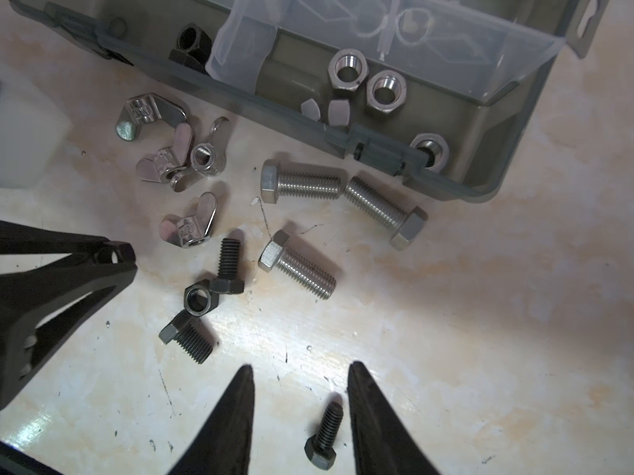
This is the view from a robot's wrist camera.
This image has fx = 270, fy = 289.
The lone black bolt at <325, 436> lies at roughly 6.8 inches from the camera.
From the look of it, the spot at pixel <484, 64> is 5.4 inches from the camera.
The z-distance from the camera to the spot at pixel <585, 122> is 6.7 inches.
